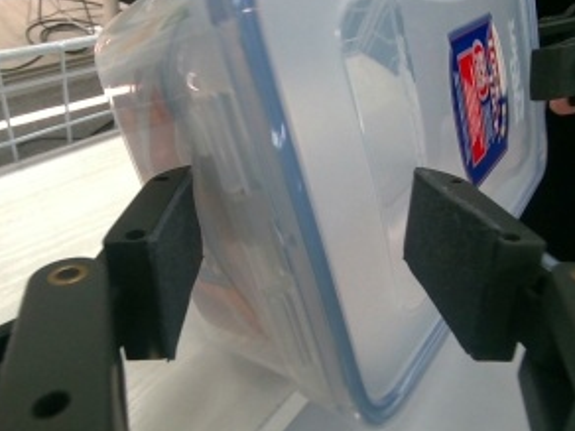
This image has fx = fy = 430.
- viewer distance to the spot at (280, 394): 0.335 metres.
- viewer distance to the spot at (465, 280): 0.084 metres.
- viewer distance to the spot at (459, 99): 0.180 metres.
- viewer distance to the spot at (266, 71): 0.090 metres.
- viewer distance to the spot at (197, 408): 0.312 metres.
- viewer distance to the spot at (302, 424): 0.337 metres.
